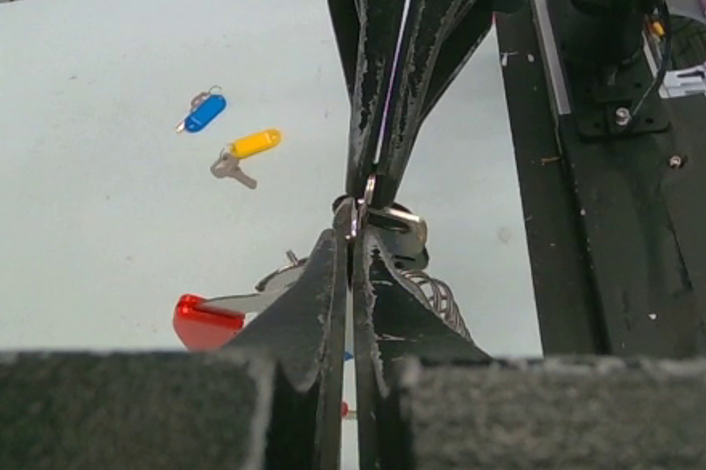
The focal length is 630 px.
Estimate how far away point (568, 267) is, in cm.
44.9
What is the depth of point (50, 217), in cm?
57.6
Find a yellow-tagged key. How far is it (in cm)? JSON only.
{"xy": [260, 141], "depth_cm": 57.7}
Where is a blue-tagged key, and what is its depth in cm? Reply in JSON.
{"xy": [207, 105], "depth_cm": 62.2}
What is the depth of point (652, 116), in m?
0.50
